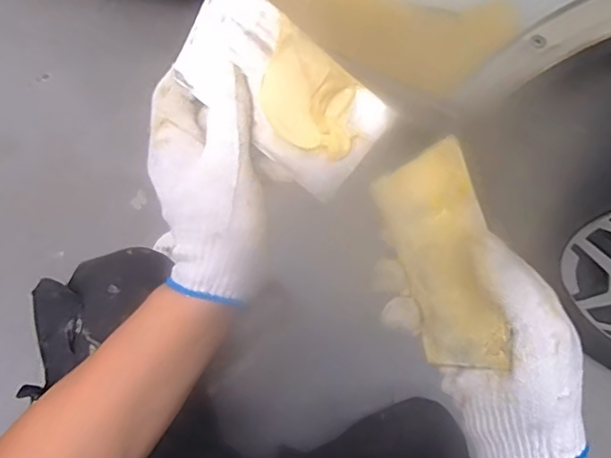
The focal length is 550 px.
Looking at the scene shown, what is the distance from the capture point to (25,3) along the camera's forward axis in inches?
47.09

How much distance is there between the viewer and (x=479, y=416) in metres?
0.324

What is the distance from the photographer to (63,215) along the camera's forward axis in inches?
40.79

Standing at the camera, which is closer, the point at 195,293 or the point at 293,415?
the point at 195,293

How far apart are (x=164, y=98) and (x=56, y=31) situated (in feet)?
3.179

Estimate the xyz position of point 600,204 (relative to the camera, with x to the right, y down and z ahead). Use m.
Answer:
(0.361, -0.030, 0.665)

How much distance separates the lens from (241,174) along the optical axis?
0.343 meters

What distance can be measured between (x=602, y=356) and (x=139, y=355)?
0.845 m

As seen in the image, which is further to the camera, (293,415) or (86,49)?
(86,49)

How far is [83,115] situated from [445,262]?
3.130 ft

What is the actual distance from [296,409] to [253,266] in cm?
27.1

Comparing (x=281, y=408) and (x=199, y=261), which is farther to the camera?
(x=281, y=408)

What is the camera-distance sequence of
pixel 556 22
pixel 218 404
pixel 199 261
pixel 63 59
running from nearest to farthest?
pixel 199 261 < pixel 556 22 < pixel 218 404 < pixel 63 59

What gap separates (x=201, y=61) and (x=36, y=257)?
796mm

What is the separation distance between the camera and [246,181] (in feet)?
1.134

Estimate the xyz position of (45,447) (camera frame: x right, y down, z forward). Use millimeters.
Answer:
(-170, 143, 353)

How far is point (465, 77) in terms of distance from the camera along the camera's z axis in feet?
1.905

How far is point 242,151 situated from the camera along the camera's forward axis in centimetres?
34.7

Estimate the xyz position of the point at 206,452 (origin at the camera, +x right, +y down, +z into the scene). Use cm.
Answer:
(-11.4, 25.6, 61.4)

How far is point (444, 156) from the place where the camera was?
310 millimetres

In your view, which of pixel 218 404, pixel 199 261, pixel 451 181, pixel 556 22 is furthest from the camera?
pixel 218 404

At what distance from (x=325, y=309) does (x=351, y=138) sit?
25.46 inches

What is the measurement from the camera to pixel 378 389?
3.132 feet
